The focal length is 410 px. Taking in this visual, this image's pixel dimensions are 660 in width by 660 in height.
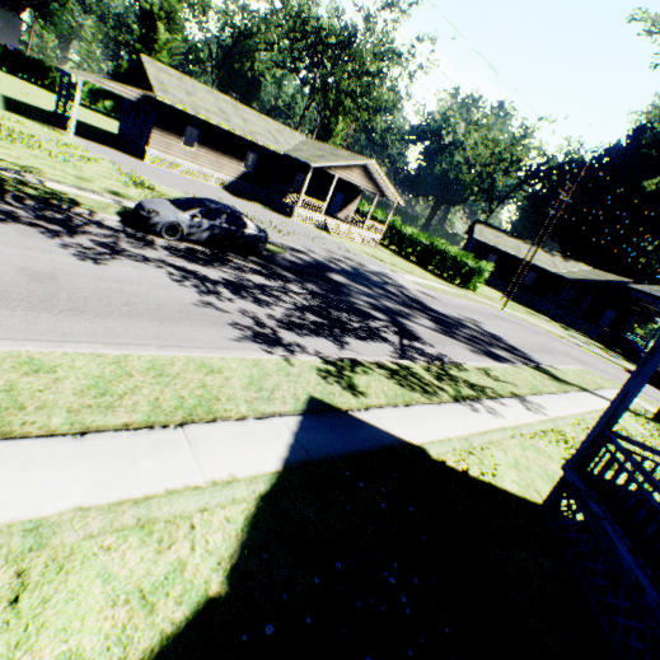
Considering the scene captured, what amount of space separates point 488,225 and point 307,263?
39.3 m

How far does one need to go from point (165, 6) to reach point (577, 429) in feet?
203

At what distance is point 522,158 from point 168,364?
207 ft

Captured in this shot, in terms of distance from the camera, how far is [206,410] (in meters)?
6.60

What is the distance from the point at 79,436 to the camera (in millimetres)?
5164

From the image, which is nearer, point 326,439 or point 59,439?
point 59,439

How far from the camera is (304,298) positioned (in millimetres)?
14631

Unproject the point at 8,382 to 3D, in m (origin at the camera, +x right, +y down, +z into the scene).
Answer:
(-4.30, 0.70, 5.52)

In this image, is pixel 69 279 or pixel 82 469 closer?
pixel 82 469

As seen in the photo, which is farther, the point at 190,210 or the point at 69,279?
the point at 190,210

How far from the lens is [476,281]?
3556 centimetres

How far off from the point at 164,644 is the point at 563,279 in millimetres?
52832

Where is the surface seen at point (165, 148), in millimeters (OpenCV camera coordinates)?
(-11846, -13171, 29528)

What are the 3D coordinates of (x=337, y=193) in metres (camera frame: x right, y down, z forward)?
(0.78, -13.36, 39.79)

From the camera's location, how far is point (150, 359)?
7.28 metres

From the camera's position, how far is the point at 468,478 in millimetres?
8000

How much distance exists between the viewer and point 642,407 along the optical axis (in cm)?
2008

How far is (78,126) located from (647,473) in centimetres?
4120

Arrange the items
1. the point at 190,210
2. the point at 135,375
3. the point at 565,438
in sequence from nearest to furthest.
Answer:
the point at 135,375, the point at 565,438, the point at 190,210

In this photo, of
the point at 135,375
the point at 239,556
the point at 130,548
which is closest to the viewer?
the point at 130,548

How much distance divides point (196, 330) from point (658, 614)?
8916 millimetres

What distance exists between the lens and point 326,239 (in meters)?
30.2

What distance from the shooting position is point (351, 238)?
35692mm
